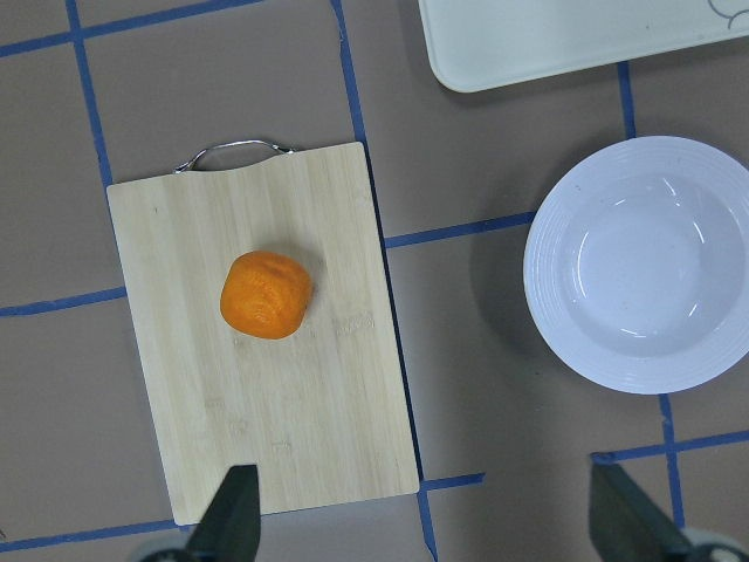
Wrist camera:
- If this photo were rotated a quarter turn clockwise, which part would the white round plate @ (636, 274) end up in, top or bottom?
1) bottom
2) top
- 1)
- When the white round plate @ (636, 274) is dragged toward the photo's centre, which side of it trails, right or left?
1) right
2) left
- 1)
